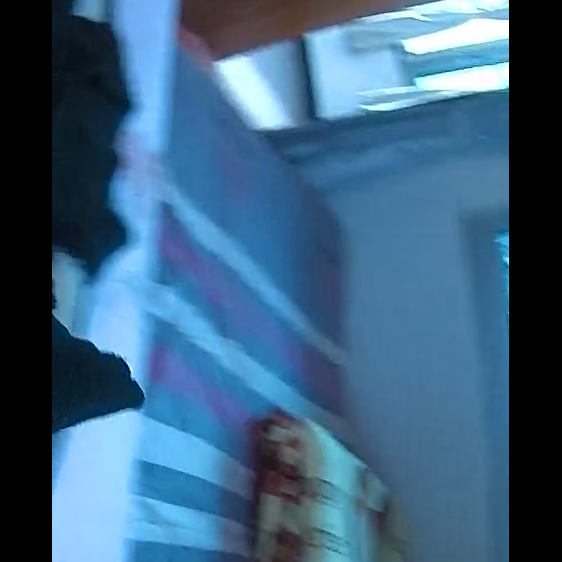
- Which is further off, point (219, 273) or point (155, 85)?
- Given point (219, 273) and point (155, 85), the farther one from the lens is point (219, 273).
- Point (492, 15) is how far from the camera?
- The camera is separated from point (492, 15) by 3447 mm.
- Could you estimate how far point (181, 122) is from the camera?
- From the viewpoint of this photo, point (181, 122) is 1068 mm away.
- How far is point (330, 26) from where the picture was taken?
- Point (330, 26) sits 2493 mm from the camera.
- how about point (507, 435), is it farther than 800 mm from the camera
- Yes.
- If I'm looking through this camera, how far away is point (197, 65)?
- Point (197, 65) has a depth from the camera of 1195 mm.
